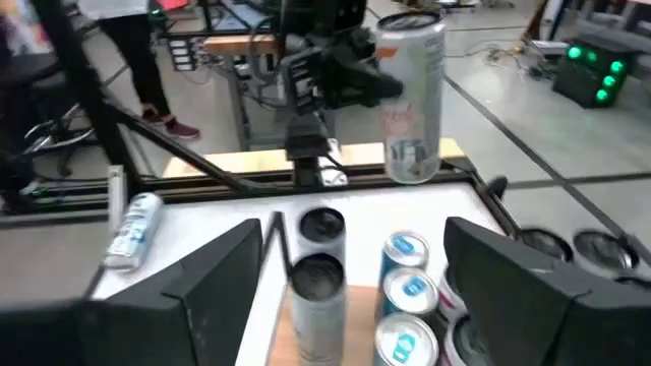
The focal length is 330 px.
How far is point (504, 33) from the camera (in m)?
4.00
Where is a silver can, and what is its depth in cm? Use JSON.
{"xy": [405, 339], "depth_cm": 28.7}
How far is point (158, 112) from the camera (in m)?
2.42
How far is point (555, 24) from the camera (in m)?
3.32
